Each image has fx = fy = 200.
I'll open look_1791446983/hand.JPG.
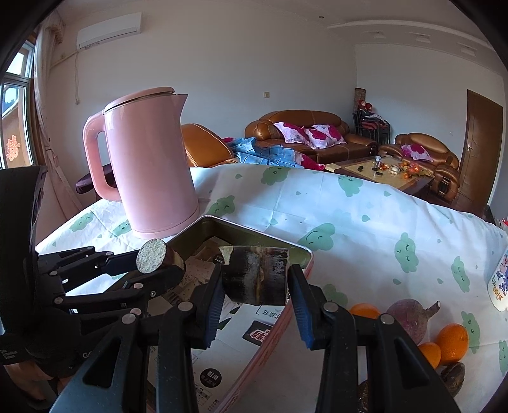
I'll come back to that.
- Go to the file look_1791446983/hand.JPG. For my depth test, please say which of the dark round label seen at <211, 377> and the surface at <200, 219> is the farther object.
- the surface at <200, 219>
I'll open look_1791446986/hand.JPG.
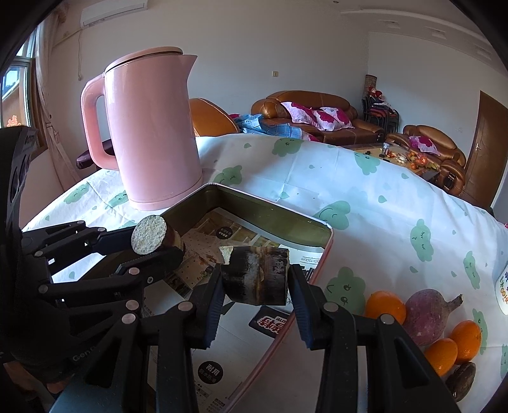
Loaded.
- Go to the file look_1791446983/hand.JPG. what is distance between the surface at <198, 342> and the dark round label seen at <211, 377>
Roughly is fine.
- approximately 0.11 metres
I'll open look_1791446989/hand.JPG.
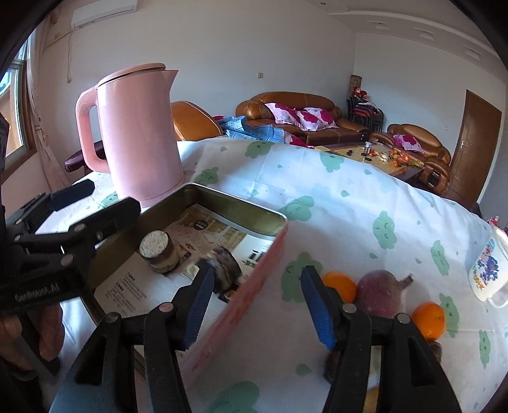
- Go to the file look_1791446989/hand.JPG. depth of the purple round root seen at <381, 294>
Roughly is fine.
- approximately 0.13 metres
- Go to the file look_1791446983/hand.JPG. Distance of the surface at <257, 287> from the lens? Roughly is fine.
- approximately 0.10 metres
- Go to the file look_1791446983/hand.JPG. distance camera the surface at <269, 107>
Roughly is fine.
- approximately 2.52 metres
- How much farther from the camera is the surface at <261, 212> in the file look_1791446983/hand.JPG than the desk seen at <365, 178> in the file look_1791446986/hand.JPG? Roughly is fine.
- 0.07 metres
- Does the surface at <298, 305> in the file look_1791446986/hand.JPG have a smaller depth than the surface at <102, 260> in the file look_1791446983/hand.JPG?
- yes
